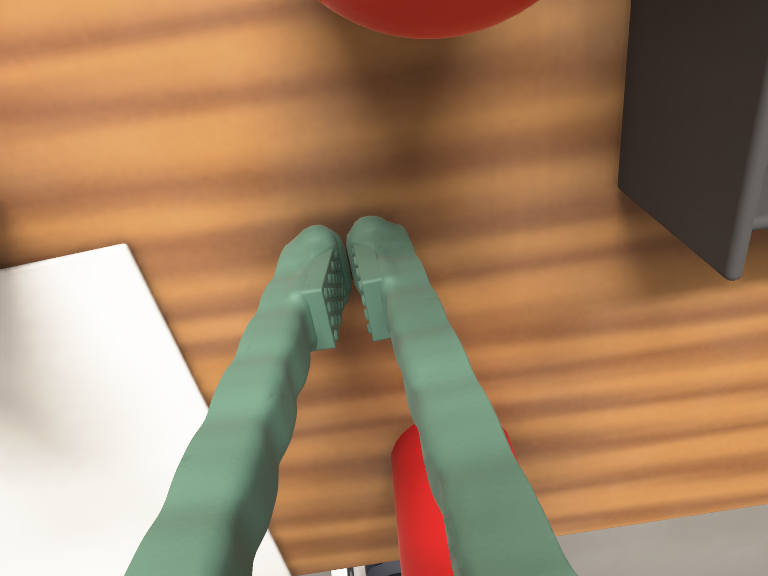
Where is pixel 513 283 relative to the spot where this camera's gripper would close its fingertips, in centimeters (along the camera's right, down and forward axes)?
(5.6, 0.7, 1.9)

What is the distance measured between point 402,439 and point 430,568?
58 millimetres

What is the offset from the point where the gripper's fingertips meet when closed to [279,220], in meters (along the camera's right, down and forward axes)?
(-0.022, -0.013, 0.001)

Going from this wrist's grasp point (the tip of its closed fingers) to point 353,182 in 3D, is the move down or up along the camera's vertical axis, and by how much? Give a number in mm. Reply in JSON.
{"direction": "up", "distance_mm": 24}

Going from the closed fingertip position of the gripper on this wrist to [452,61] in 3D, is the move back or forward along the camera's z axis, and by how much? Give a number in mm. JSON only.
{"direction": "back", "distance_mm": 20}

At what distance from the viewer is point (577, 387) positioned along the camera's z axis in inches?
8.62

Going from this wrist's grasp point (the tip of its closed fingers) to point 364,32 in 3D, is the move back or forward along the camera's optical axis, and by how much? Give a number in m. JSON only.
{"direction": "back", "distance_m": 0.025}

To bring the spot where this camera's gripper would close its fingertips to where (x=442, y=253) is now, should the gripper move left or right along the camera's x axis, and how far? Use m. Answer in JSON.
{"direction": "right", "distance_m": 0.031}

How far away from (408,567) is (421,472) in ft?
0.107

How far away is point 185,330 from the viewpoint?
0.634ft

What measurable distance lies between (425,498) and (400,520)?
16mm

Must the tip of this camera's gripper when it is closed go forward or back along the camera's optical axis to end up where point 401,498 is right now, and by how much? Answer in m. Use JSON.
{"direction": "forward", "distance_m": 0.032}

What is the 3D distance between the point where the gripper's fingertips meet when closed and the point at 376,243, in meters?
0.020

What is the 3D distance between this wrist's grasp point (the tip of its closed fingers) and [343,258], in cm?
0.7

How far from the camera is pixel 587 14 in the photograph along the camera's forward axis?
5.86 inches

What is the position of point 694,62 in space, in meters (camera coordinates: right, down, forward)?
(0.070, -0.051, 0.123)

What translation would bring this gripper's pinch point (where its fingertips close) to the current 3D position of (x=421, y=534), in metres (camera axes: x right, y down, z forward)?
(0.023, 0.091, 0.011)

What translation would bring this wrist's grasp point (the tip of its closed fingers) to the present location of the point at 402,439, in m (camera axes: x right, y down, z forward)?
(0.018, 0.070, 0.051)

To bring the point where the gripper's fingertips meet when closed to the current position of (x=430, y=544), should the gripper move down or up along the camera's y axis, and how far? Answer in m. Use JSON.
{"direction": "down", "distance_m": 0.092}

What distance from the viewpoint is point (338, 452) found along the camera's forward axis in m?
0.229
